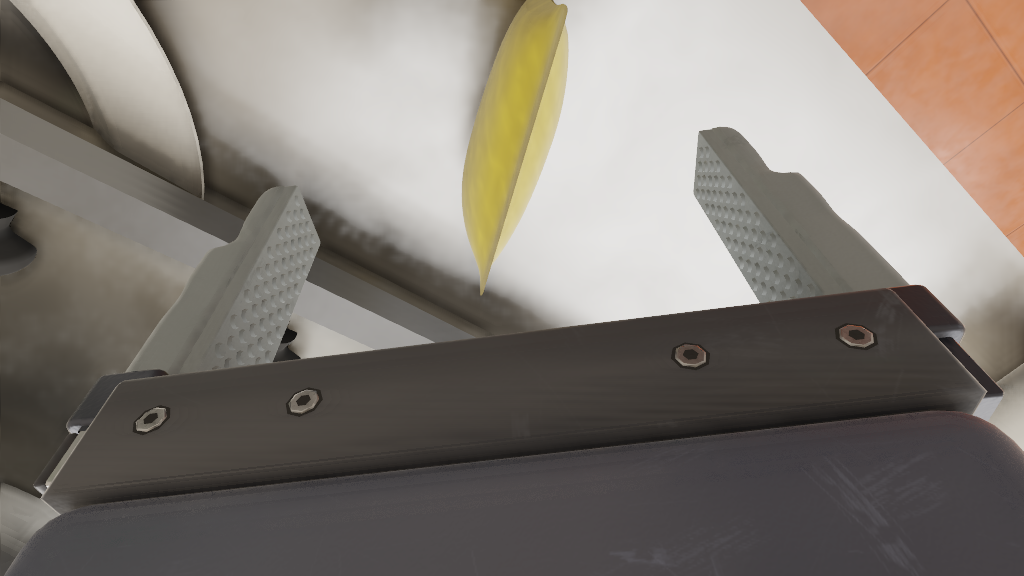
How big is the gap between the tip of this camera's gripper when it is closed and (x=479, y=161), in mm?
54

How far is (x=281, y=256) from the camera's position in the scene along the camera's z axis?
142 mm

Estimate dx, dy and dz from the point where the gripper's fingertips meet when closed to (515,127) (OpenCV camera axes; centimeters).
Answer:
(0.5, -2.7, 3.3)

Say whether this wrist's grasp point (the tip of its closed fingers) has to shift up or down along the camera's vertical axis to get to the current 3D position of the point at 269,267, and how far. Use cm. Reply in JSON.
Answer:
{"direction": "down", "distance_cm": 2.4}

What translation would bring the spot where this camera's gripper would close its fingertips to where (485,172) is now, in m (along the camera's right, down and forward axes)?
(-0.006, -0.015, 0.048)

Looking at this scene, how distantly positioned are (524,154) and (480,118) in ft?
0.103

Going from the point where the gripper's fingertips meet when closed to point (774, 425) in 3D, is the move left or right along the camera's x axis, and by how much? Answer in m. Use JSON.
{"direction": "right", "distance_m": 0.033}

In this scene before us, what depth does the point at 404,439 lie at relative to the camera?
0.067 meters

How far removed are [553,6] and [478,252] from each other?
0.094 metres

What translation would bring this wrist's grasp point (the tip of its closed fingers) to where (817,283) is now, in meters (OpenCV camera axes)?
(0.057, 0.028, -0.062)

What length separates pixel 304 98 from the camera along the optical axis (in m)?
0.242

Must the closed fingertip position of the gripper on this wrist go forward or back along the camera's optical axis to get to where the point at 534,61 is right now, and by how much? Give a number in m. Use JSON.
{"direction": "forward", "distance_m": 0.020}

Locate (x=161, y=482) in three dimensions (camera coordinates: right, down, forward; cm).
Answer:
(-4.1, 2.3, 6.7)

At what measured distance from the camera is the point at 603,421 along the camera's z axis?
0.215 feet

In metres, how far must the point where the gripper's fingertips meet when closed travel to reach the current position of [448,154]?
0.109

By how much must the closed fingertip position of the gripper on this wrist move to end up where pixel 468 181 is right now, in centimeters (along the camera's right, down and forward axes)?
(-1.4, -1.4, 6.0)

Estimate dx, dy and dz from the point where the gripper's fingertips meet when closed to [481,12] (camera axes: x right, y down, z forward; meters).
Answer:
(-0.009, -0.082, 0.064)

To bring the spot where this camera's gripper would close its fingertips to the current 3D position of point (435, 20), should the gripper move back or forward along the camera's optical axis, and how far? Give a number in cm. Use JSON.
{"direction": "forward", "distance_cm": 6.4}

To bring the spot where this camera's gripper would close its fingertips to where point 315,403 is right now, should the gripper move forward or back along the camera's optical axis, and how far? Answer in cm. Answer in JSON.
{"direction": "back", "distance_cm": 8.8}

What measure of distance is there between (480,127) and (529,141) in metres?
0.024
